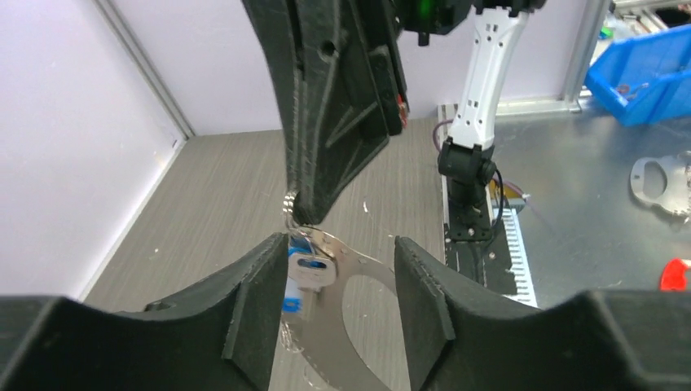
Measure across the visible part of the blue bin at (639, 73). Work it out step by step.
True size ≈ 18.1 cm
Edges: (634, 38), (652, 122)
Apparent size = √((652 - 634)² + (122 - 38)²) = 86 px
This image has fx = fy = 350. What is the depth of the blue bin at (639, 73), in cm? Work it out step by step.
Depth = focal length · true size / apparent size = 350 · 18.1 / 86 = 73.7 cm
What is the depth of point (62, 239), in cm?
69.7
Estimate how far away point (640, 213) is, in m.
0.584
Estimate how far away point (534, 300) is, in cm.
52.4
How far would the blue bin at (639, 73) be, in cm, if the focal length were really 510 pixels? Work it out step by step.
Depth = focal length · true size / apparent size = 510 · 18.1 / 86 = 107.3 cm
